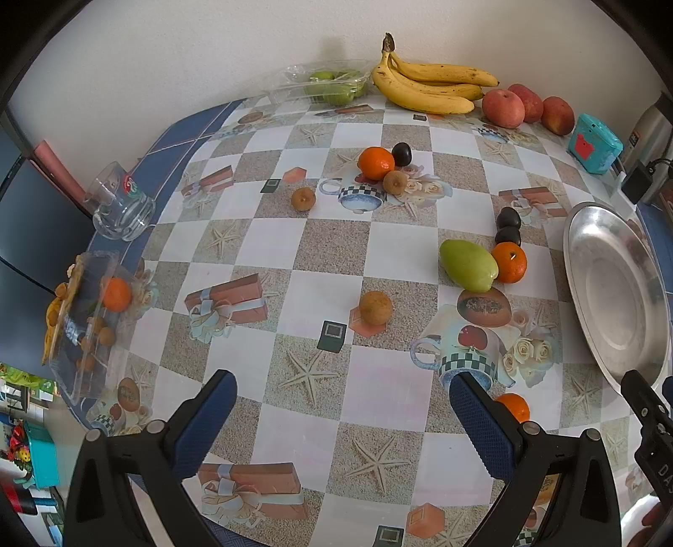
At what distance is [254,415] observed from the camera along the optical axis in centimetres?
19.4

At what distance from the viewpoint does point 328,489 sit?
0.162m

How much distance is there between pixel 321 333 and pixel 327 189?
0.536 ft

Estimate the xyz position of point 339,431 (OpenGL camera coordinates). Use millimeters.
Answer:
(-1, -105, -181)

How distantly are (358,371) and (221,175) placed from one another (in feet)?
1.067

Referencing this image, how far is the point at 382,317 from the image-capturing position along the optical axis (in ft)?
0.637

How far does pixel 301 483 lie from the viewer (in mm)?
165

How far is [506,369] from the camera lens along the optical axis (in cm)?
17.8

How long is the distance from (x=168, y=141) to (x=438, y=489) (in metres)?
0.773

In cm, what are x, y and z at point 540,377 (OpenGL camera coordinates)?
(17.5, -7.1, -16.9)

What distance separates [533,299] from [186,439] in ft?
0.889

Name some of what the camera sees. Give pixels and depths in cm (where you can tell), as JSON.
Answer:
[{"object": "brown longan", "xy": [375, 307], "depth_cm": 19.3}, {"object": "clear plastic box", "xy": [88, 323]}, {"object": "small tangerine", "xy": [513, 405]}, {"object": "green fruit", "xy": [467, 265], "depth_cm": 18.5}, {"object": "plum", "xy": [401, 153], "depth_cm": 25.7}, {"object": "glass mug", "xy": [119, 206]}]

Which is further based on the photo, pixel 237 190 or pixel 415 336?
pixel 237 190

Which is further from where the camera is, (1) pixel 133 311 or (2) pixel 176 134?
(2) pixel 176 134

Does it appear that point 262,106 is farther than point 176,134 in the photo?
No

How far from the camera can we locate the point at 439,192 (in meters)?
0.253

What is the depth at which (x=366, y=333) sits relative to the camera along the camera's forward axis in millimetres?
208

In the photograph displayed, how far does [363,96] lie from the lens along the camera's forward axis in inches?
14.17
